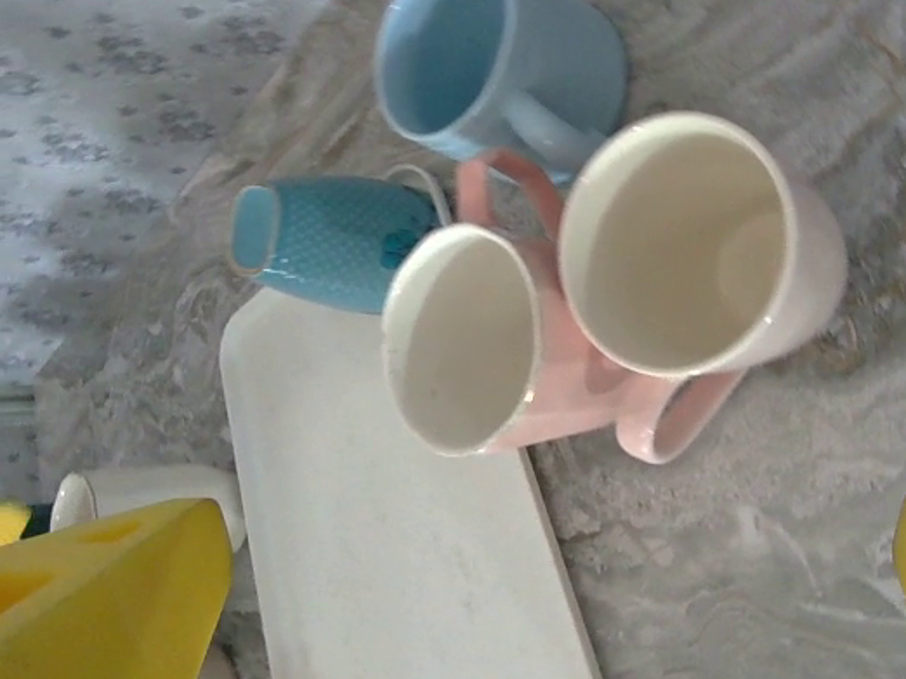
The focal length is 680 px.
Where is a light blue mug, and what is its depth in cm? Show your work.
Location: (328, 242)
Opposite edges: (333, 178), (348, 309)
Apparent span = √((348 − 333)² + (309 − 178)²) = 132 px
True span ≈ 7.5 cm
Distance = focal length × true span ÷ apparent span = 680 × 7.5 ÷ 132 = 38.6 cm
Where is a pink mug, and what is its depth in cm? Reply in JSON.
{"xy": [493, 369], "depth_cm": 29.7}
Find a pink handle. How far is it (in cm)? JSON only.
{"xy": [474, 200], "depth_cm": 26.5}
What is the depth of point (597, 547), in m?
0.330
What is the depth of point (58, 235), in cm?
64.3
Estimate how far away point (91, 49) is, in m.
0.490
